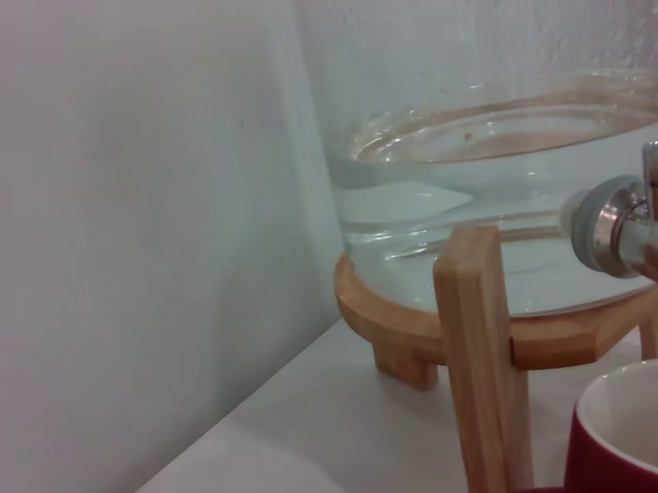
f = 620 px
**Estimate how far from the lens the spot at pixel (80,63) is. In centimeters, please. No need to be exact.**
29cm

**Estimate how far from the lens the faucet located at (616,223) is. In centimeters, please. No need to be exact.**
20cm

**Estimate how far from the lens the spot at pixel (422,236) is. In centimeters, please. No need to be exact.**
25cm

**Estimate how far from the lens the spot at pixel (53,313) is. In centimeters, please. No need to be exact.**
30cm

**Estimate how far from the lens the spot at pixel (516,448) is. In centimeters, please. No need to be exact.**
22cm

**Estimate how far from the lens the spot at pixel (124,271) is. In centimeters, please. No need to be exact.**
33cm

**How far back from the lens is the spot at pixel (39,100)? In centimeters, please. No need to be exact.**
28cm

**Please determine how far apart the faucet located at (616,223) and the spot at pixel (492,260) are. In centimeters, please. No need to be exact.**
4cm

